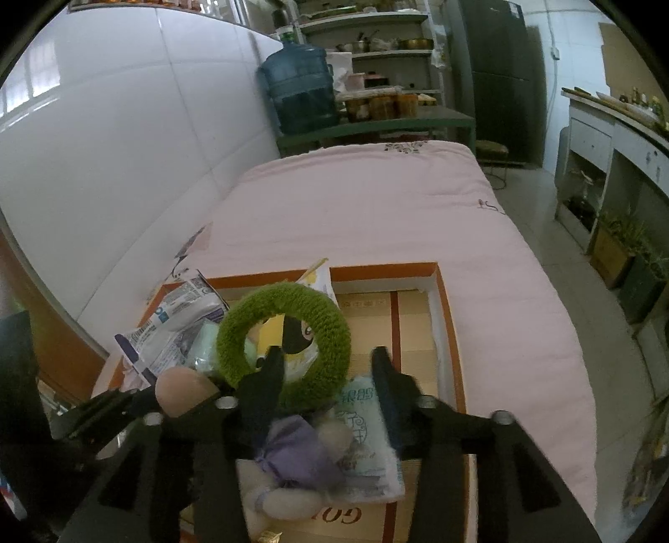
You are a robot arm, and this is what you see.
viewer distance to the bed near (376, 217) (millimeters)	319
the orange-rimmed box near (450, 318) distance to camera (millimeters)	158
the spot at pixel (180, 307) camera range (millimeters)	186
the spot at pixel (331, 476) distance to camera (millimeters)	92
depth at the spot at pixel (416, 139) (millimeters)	1341
